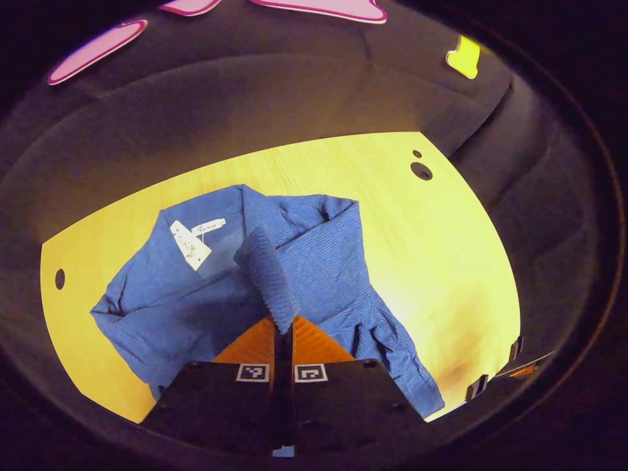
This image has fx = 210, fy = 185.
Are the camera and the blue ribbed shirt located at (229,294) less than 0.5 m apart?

Yes.

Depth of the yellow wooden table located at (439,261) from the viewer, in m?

Roughly 0.323 m.

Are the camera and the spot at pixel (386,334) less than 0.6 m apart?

Yes.

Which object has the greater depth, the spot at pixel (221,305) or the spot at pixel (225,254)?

The spot at pixel (225,254).

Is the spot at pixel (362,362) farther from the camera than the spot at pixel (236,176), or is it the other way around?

The spot at pixel (236,176).

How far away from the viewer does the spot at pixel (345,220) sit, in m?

Roughly 0.295 m.

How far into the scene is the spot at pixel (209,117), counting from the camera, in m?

Roughly 0.221 m.

